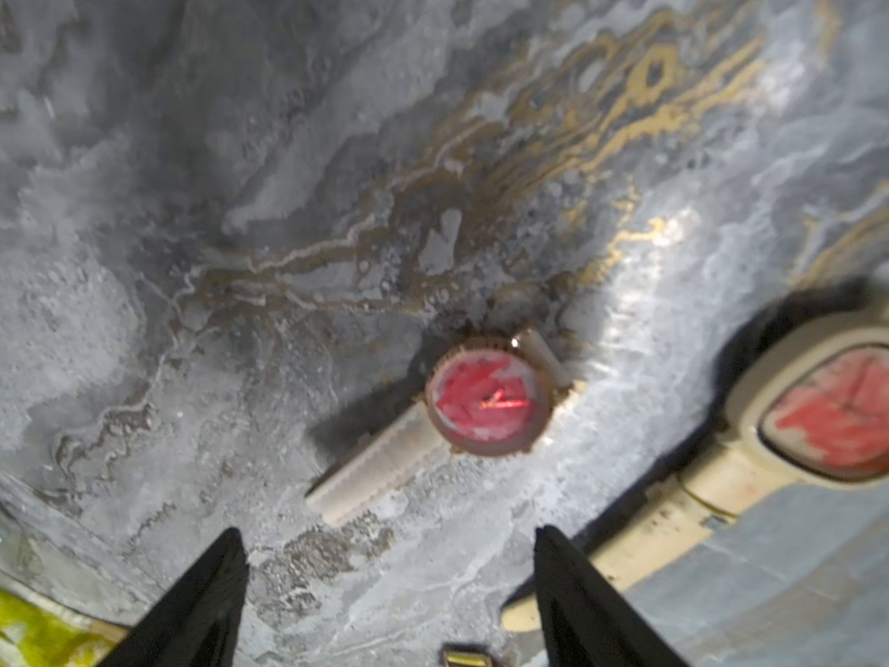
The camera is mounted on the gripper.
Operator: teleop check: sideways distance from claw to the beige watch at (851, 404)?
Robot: 9.5 centimetres right, approximately.
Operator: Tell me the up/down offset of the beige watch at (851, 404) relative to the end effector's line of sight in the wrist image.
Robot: The beige watch at (851, 404) is 3.8 centimetres up.
